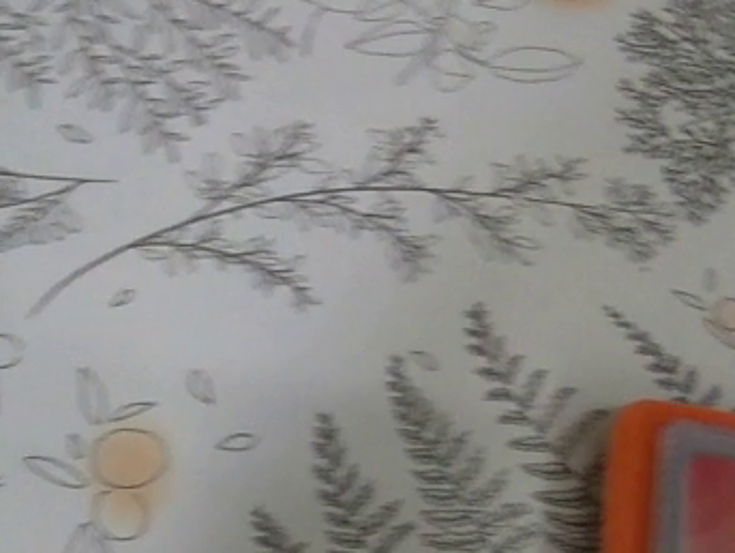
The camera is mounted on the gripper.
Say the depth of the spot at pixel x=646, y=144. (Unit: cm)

18.5 cm

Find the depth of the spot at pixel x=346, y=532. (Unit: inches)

5.9 in

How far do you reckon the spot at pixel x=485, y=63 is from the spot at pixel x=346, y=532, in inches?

4.0 in

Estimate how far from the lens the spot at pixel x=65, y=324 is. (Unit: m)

0.152 m

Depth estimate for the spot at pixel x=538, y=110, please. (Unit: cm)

18.3 cm

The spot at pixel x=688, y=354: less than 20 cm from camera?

yes

